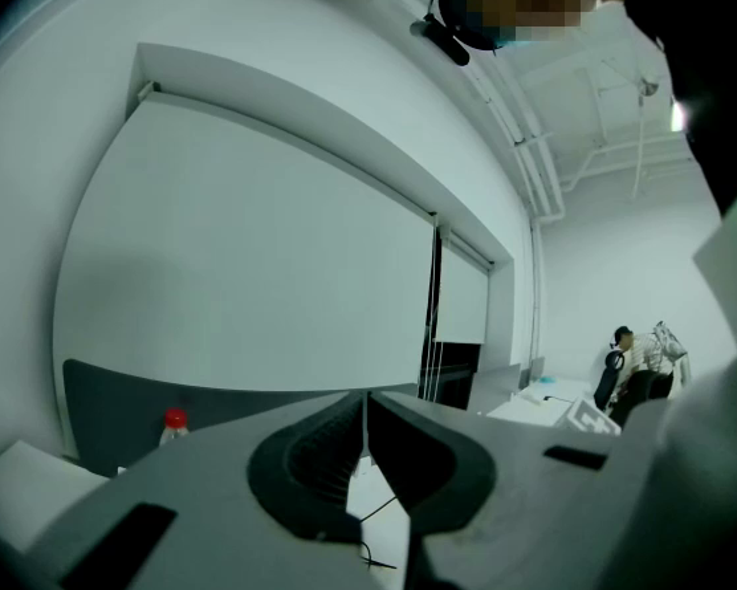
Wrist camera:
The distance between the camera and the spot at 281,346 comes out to 19.8 inches.
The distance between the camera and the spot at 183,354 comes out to 14.0 inches.
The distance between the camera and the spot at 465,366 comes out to 52.3 inches.
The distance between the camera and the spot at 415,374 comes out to 32.0 inches.
